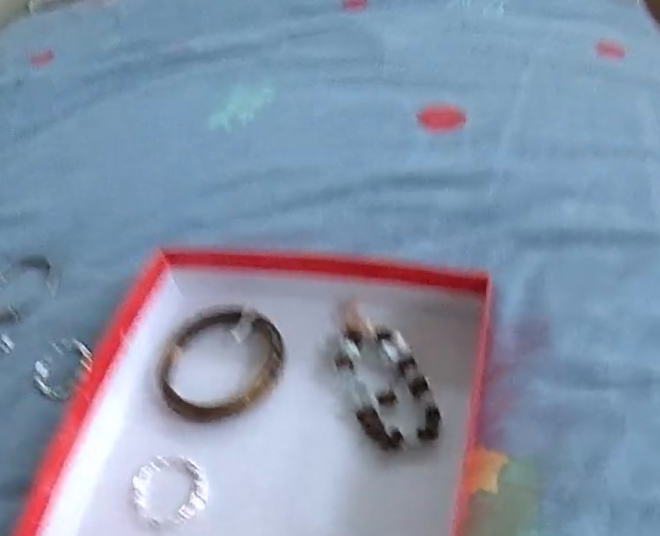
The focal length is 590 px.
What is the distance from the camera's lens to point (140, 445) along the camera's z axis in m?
0.304

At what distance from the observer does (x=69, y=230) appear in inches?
18.25

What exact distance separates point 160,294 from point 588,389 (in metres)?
0.259

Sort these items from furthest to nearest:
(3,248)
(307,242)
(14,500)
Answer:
1. (3,248)
2. (307,242)
3. (14,500)

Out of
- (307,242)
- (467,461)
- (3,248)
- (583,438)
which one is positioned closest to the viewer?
(467,461)

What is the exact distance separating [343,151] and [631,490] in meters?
0.344

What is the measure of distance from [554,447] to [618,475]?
1.37 inches

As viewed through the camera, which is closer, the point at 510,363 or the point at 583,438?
the point at 583,438

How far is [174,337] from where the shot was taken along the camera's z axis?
355 millimetres

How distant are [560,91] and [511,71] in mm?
63

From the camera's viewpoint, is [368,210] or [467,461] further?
[368,210]

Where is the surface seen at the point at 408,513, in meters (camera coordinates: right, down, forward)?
(0.036, 0.113, 0.253)

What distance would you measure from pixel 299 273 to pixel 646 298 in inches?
8.19

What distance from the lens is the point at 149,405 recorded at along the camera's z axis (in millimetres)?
322

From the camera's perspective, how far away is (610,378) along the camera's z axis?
0.916 ft

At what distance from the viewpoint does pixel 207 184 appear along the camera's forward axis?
477 mm

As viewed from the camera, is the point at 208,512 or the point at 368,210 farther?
the point at 368,210

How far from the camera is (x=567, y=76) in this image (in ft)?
1.890

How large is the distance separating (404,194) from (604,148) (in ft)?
0.597

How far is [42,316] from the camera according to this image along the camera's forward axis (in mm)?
391

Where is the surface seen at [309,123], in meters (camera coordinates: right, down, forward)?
(-0.020, -0.134, 0.531)

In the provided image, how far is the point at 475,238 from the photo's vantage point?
14.99 inches

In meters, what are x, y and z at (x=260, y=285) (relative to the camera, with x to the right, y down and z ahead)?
(-0.042, 0.010, 0.358)
